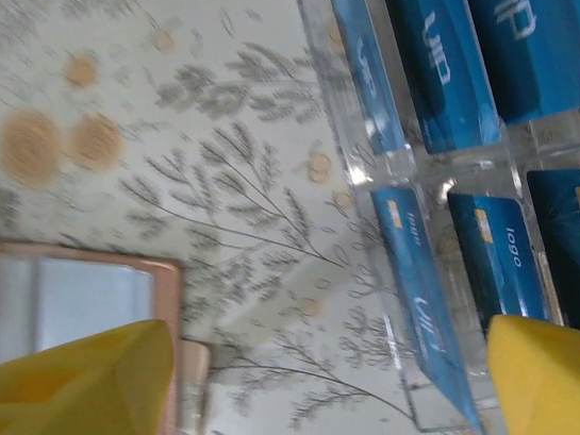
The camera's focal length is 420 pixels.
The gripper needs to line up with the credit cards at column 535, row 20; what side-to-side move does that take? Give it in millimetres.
right by 52 millimetres

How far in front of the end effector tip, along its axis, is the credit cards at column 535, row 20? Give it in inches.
1.6 inches

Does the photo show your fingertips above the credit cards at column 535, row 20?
no

